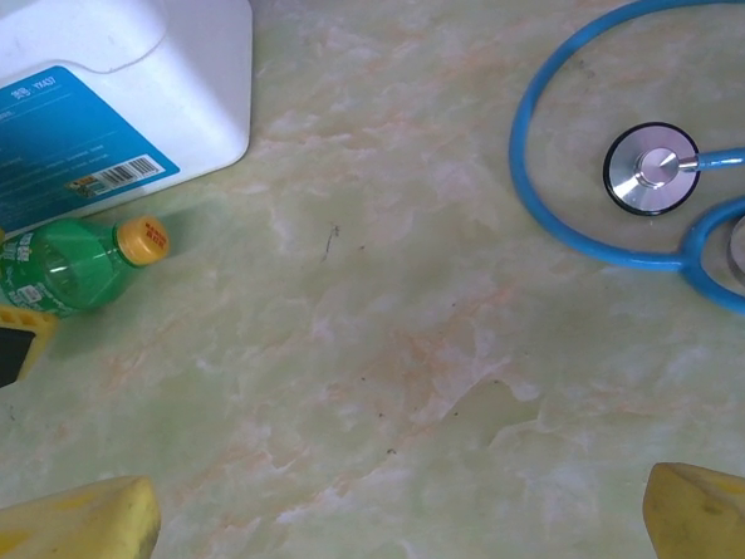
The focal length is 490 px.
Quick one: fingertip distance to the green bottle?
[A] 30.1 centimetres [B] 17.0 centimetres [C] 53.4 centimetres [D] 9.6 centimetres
[A] 30.1 centimetres
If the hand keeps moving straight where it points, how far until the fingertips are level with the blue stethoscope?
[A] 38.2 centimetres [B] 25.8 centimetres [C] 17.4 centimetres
[C] 17.4 centimetres
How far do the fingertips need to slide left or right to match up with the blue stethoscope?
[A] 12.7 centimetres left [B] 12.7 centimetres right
[B] 12.7 centimetres right
